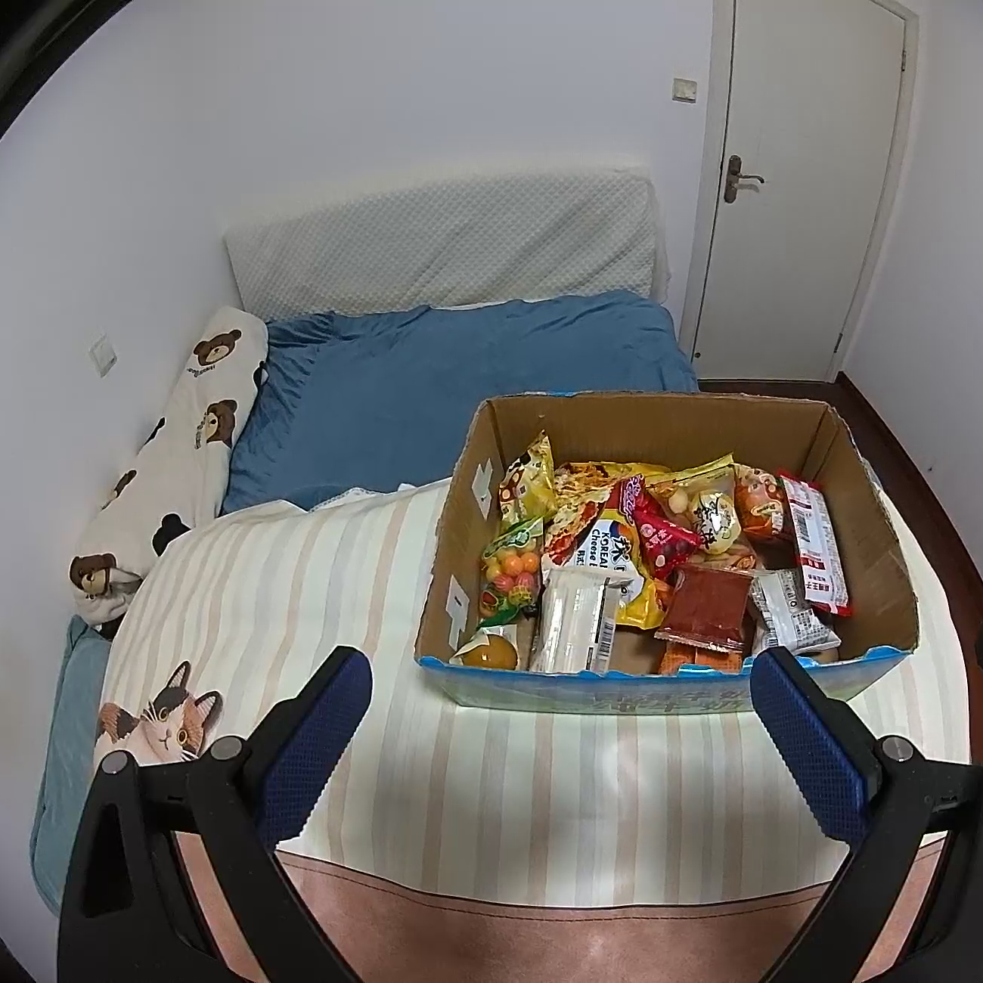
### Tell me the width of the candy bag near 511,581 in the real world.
0.049 m.

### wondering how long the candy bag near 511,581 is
0.077 m.

